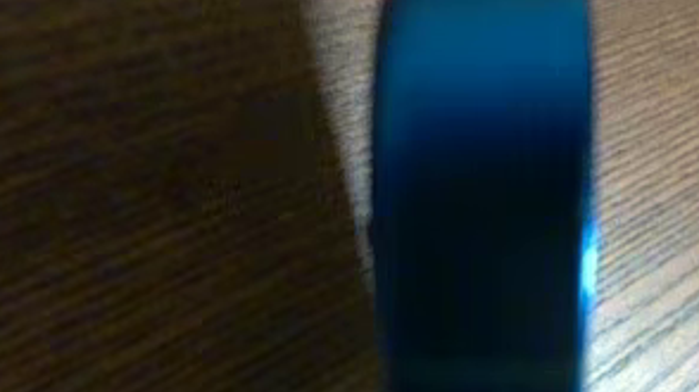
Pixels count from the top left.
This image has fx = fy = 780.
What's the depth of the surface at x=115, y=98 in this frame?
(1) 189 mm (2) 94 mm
2
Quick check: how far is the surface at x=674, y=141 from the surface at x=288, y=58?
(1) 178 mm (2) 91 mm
2
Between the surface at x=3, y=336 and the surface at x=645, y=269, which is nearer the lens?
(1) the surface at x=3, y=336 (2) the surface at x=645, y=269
1
